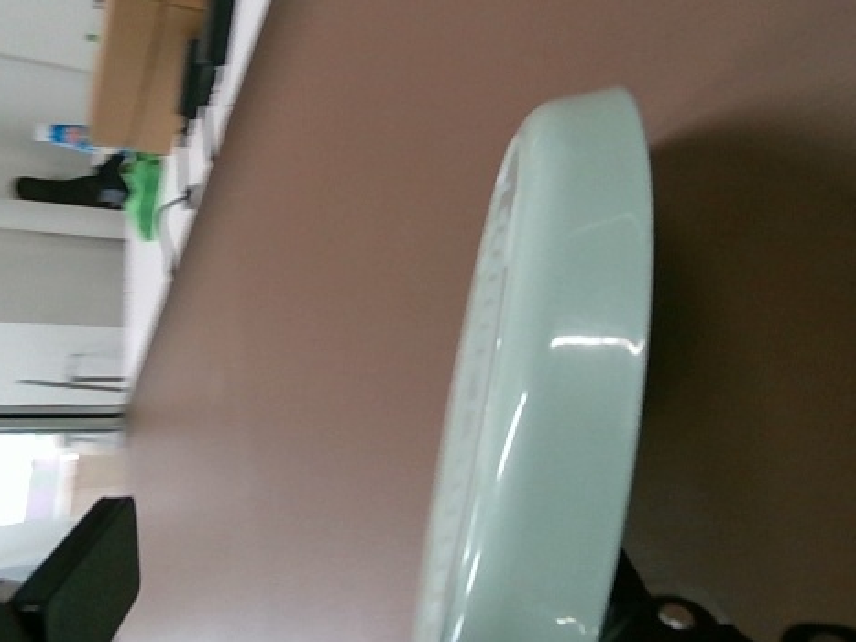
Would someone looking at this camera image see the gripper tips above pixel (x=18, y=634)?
Yes.

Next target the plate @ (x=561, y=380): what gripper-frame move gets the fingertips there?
In the end effector's own frame, reaching the plate @ (x=561, y=380) takes a move of 38 mm to the right, 44 mm up and 45 mm back.

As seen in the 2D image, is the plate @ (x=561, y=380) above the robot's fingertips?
Yes.

